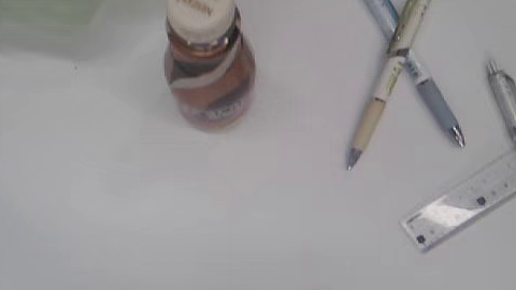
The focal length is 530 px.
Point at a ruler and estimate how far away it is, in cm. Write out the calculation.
Location: (503, 178)
Edges: (475, 174), (496, 206)
Size in the image = sqrt((496 - 475)^2 + (206 - 174)^2) = 38 px
Actual size ≈ 2.7 cm
Depth = focal length * actual size / size in the image = 530 * 2.7 / 38 = 37.7 cm
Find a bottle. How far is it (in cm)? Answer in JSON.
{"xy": [210, 57], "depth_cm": 27.4}
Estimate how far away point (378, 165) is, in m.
0.394
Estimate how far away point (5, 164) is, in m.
0.411
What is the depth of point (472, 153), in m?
0.390
